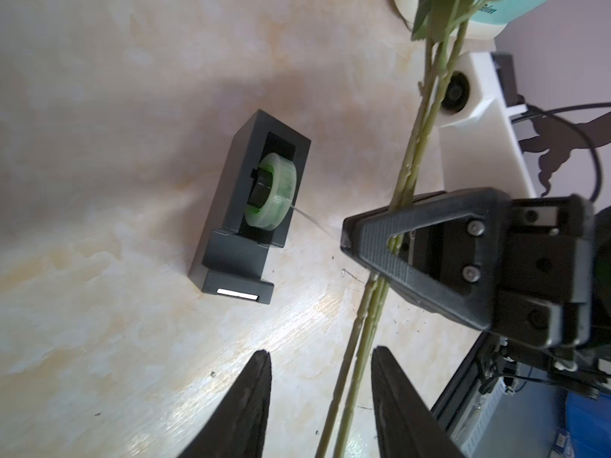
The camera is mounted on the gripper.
closest between the spot at pixel [608, 421] and the spot at pixel [106, 180] ... spot at pixel [106, 180]
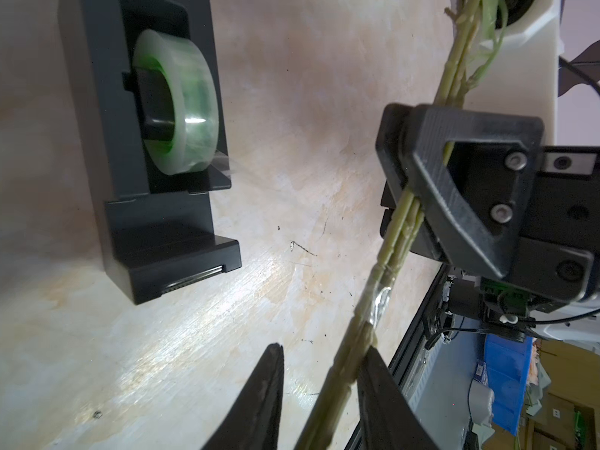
closest between the spot at pixel [244, 278] and the spot at pixel [84, 338] ... spot at pixel [84, 338]
